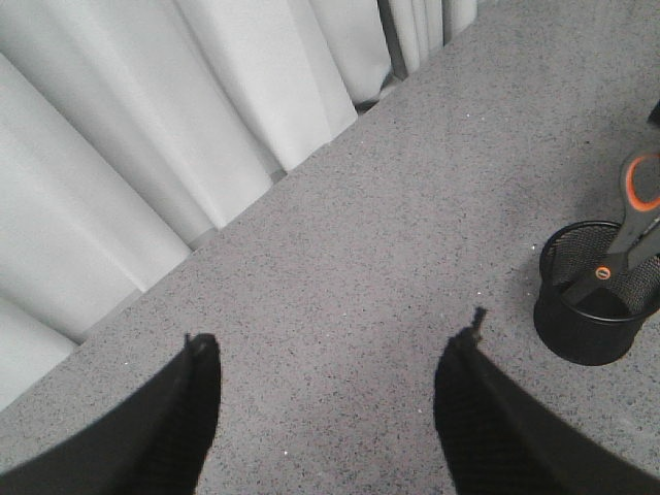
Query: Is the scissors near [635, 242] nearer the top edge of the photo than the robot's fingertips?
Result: Yes.
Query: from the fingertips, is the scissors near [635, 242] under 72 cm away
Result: Yes.
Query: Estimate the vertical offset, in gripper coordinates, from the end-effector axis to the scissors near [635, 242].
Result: 7.4 cm down.
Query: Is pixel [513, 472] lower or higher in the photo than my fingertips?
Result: Lower.
